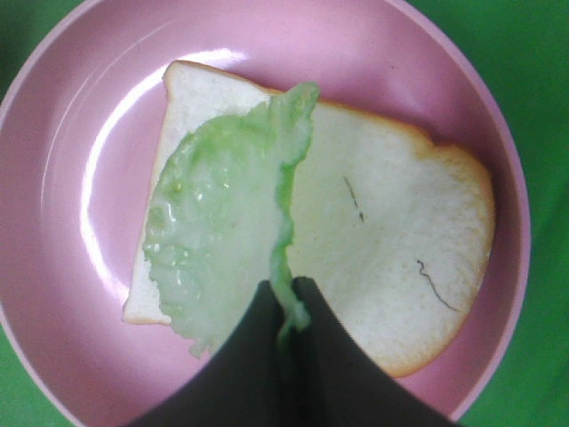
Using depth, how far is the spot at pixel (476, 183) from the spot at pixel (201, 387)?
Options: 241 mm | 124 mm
124 mm

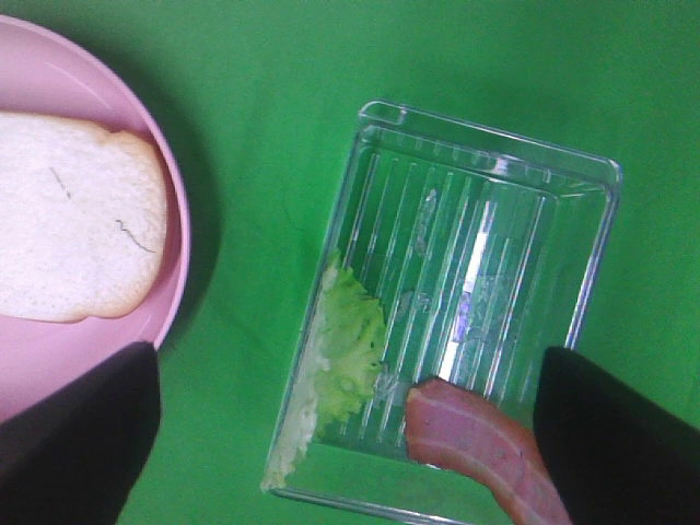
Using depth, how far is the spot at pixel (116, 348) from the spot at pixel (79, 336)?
22 mm

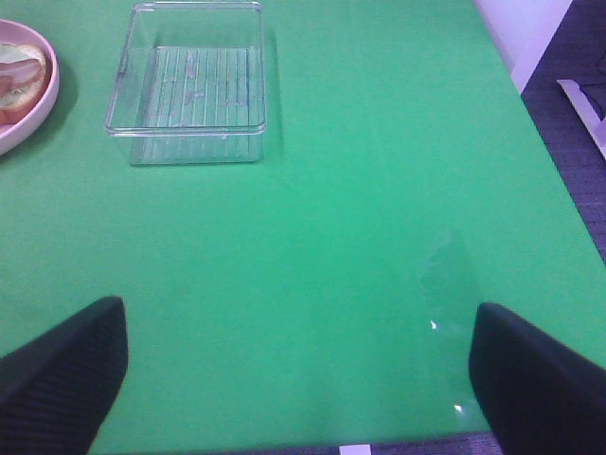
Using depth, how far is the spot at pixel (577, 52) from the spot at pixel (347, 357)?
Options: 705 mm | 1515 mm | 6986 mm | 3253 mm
1515 mm

